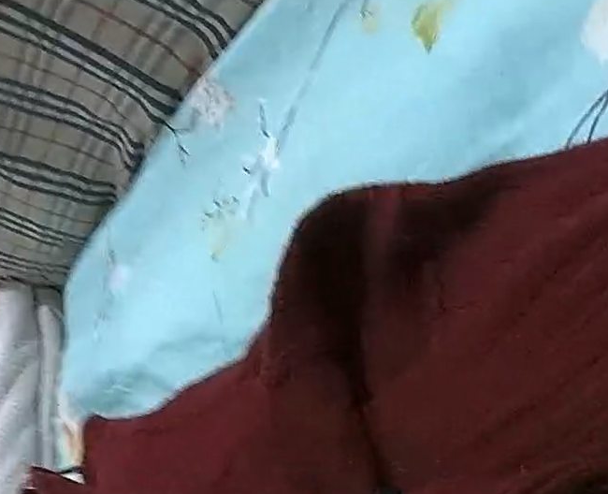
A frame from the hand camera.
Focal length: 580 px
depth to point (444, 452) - 13.5 centimeters
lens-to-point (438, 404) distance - 14.3 centimeters
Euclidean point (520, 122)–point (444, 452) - 10.1 centimeters
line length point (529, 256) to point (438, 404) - 4.6 centimeters
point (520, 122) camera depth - 16.6 centimeters
